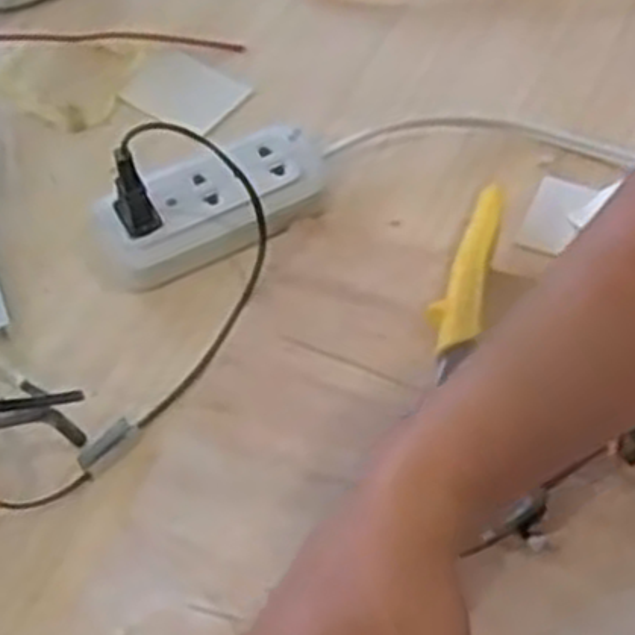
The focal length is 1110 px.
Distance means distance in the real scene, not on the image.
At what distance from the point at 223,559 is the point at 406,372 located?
0.120 meters

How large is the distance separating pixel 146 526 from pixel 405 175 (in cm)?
23.6

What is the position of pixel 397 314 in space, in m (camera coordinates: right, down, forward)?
(0.038, -0.002, 0.526)

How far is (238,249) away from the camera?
560 mm

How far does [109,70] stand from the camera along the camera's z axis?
0.637m

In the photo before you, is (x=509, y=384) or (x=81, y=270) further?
(x=81, y=270)

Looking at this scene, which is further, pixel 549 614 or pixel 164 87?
pixel 164 87

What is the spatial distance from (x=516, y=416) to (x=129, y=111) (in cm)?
36.1

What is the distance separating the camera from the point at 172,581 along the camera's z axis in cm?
44.8

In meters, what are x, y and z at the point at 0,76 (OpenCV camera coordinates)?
(-0.185, -0.141, 0.638)

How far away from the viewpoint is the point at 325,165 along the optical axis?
57.3 centimetres

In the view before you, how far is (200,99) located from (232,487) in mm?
255

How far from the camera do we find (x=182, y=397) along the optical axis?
0.510 metres

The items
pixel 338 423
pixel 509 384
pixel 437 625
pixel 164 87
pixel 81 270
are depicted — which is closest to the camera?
pixel 437 625

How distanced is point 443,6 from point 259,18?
0.366 ft

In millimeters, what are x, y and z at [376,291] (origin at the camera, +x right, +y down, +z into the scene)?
(28, -13, 535)

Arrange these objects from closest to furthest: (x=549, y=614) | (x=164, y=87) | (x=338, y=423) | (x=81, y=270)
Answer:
(x=549, y=614) < (x=338, y=423) < (x=81, y=270) < (x=164, y=87)

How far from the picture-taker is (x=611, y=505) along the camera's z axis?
461mm

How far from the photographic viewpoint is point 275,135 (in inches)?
23.09

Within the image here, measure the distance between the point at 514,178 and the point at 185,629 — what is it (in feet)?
0.944

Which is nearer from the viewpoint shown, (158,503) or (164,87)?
(158,503)

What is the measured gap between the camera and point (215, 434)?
19.36 inches

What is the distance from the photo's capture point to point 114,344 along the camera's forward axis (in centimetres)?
54.1
